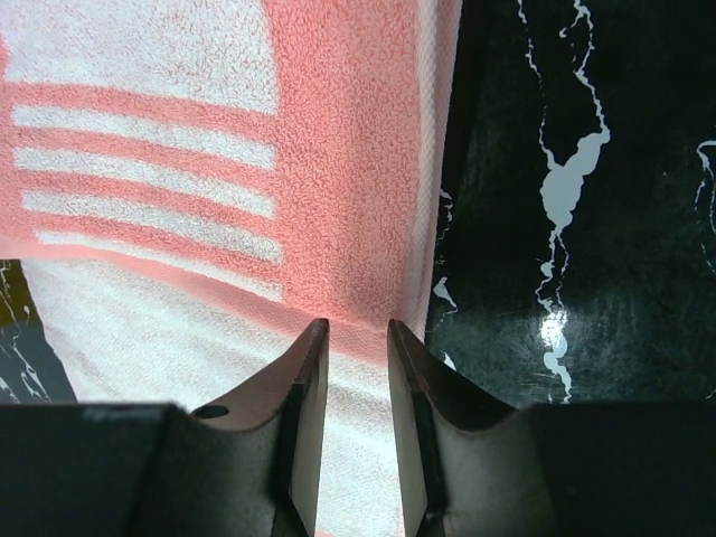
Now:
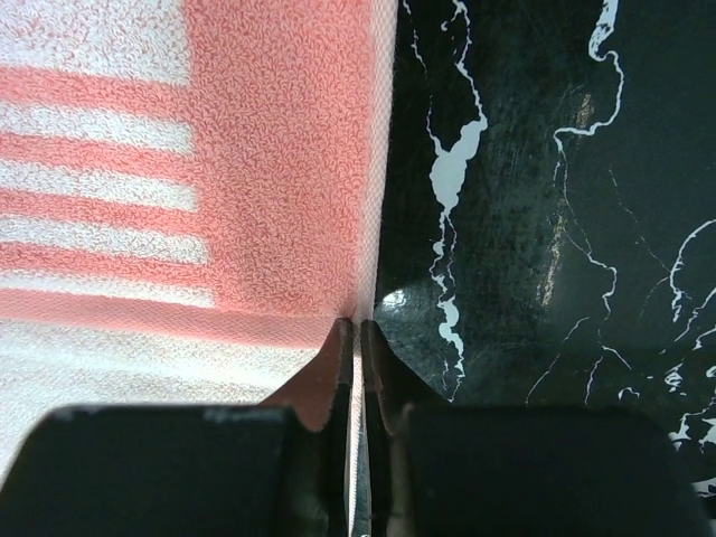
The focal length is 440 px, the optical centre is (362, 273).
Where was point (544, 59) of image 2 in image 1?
[687, 61]
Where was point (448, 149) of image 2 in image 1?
[562, 163]
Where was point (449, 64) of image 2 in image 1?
[567, 72]
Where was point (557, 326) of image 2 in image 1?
[696, 379]
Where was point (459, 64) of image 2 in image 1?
[578, 72]
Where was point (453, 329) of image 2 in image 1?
[560, 361]
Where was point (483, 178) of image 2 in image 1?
[603, 196]
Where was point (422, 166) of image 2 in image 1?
[532, 180]
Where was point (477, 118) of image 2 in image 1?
[597, 129]
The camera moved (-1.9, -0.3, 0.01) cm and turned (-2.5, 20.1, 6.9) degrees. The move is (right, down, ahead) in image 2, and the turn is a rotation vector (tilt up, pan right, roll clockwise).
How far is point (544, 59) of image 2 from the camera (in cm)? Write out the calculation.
Match in image 1: (687, 61)
Lens distortion: small
Corrected for the turn = (687, 61) rotated by (2.5, -20.1, -6.9) degrees = (472, 48)
Parallax in x = 472 - 544 = -72 px
Pixels from centre = 472 - 362 = 110 px
Depth = (focal length * move right - pixels from centre * move ahead) / parallax = (440 * (-1.9) - 110 * 0.01) / (-72) = (-836 - 1.1) / (-72) = -837.1 / (-72) = 11.6 cm
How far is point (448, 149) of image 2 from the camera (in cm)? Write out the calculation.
Match in image 1: (562, 163)
Lens distortion: small
Corrected for the turn = (562, 163) rotated by (2.5, -20.1, -6.9) degrees = (383, 140)
Parallax in x = 383 - 448 = -65 px
Pixels from centre = 383 - 362 = 21 px
Depth = (focal length * move right - pixels from centre * move ahead) / parallax = (440 * (-1.9) - 21 * 0.01) / (-65) = (-836 - 0.21) / (-65) = -836.21 / (-65) = 12.9 cm
